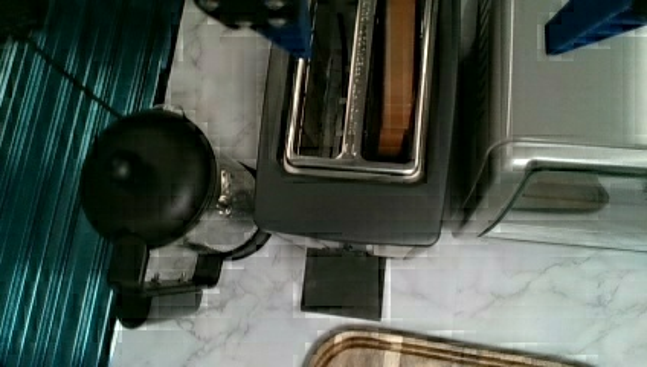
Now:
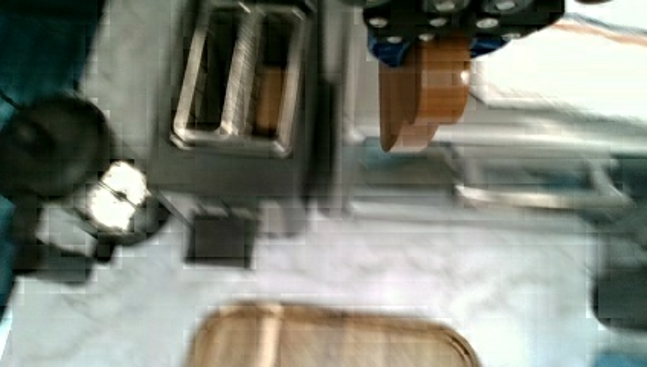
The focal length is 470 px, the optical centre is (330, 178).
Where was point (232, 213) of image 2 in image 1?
[352, 246]
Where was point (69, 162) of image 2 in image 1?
[172, 199]
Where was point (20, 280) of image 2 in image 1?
hidden
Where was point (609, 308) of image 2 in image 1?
out of view
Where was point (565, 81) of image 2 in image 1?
out of view
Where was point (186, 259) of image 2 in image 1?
[302, 301]
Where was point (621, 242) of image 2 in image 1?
out of view
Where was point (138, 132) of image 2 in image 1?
[234, 127]
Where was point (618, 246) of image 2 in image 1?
out of view
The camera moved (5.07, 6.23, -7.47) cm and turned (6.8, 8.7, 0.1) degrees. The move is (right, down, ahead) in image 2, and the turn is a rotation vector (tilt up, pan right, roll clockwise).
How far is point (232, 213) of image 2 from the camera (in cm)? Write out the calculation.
Match in image 1: (352, 246)
Lens distortion: small
With the camera's turn undone = (352, 246) rotated by (-6.8, -8.7, -0.1) degrees = (280, 305)
Parallax in y = 305 − 213 = 92 px
Pixels from centre = 305 − 178 = 127 px
Depth = (focal length × move down − pixels from centre × move ahead) ÷ parallax = (470 × 6.23 − 127 × (-7.47)) ÷ 92 = (2928.1 − (-948.69)) ÷ 92 = 3876.79 ÷ 92 = 42.1 cm
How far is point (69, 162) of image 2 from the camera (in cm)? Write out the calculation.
Match in image 1: (172, 199)
Lens distortion: small
With the camera's turn undone = (172, 199) rotated by (-6.8, -8.7, -0.1) degrees = (85, 259)
Parallax in y = 259 − 162 = 97 px
Pixels from centre = 259 − 178 = 81 px
Depth = (focal length × move down − pixels from centre × move ahead) ÷ parallax = (470 × 6.23 − 81 × (-7.47)) ÷ 97 = (2928.1 − (-605.07)) ÷ 97 = 3533.17 ÷ 97 = 36.4 cm
